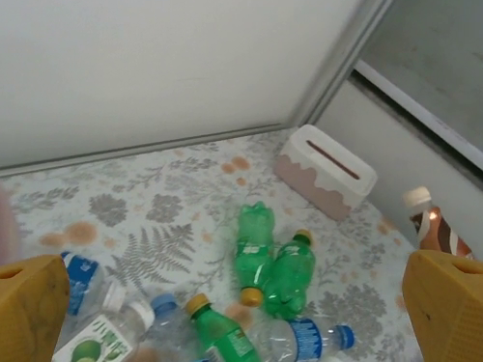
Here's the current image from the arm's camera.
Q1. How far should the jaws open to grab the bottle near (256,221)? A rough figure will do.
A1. Roughly 54 mm.

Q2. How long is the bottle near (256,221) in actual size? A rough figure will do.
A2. I make the bottle near (256,221) about 159 mm.

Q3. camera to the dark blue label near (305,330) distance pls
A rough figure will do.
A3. Close to 490 mm.

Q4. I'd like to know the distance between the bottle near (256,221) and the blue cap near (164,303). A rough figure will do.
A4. approx 196 mm

